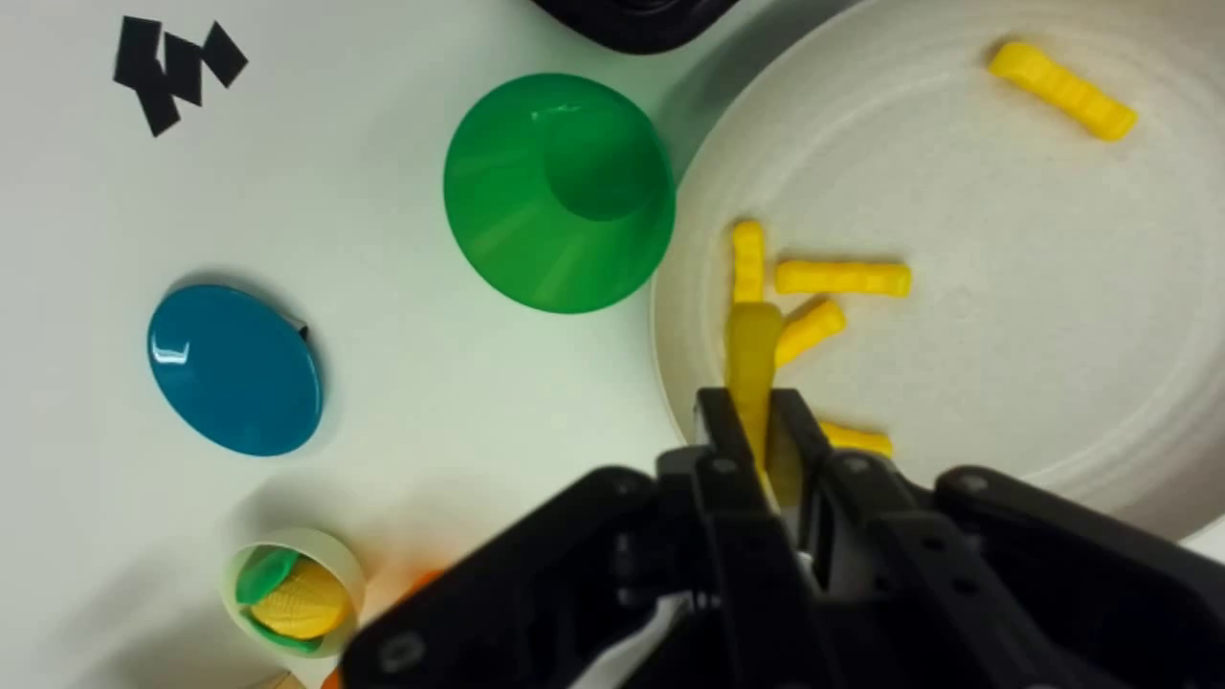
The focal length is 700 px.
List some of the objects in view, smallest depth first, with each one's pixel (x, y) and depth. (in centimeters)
yellow toy corn: [1025, 65]; 24.7 cm
yellow toy corn: [747, 237]; 28.6 cm
yellow toy corn: [791, 277]; 28.8 cm
white round plate: [1060, 328]; 28.9 cm
yellow toy corn: [826, 320]; 29.5 cm
green plastic cup: [560, 190]; 30.3 cm
yellow toy corn: [311, 603]; 36.4 cm
blue round lid: [232, 366]; 36.6 cm
small white cup: [321, 546]; 38.0 cm

